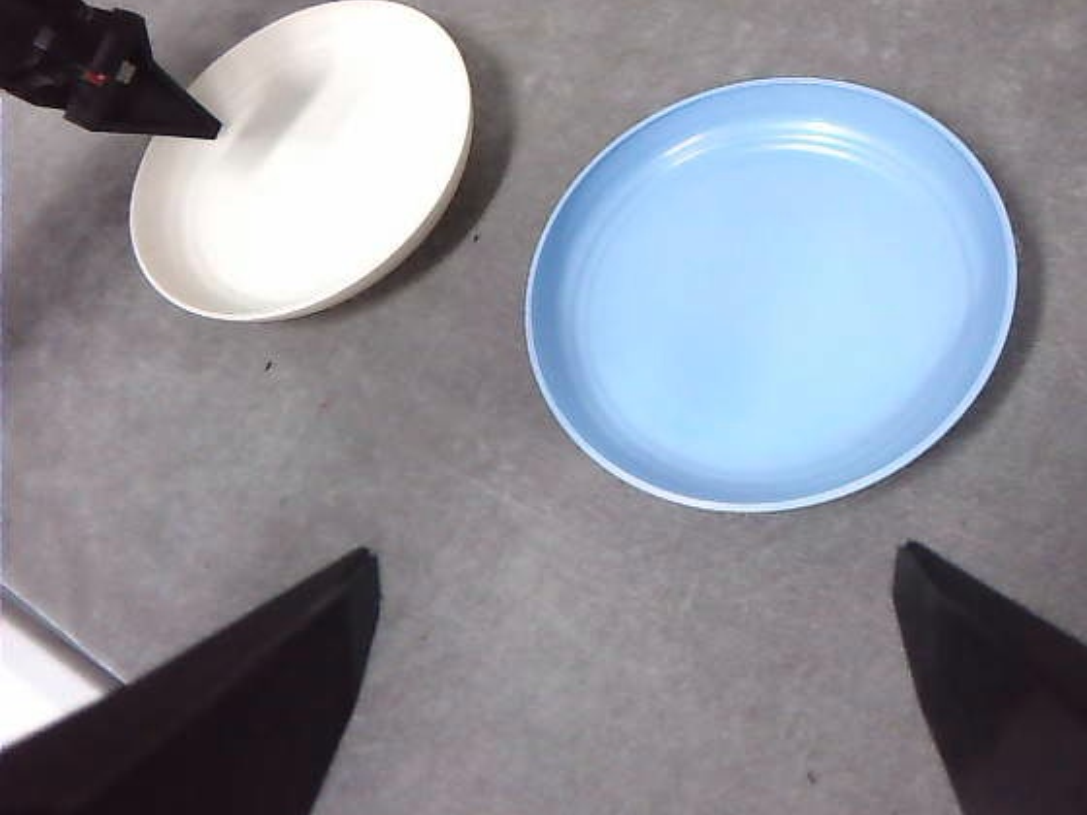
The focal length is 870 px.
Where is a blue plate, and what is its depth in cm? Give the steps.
Pixel: (771, 292)
Edges: (527, 294), (1018, 294)
Size in pixels = 1018 − 527 = 491 px
True size ≈ 19.9 cm
Depth = focal length × true size / size in pixels = 870 × 19.9 / 491 = 35.3 cm
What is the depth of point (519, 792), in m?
0.33
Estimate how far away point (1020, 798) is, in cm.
9.1
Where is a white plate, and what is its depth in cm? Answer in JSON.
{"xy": [303, 152], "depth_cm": 48.9}
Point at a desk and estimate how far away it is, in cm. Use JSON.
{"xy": [581, 680], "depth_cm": 33.8}
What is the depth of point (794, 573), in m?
0.33
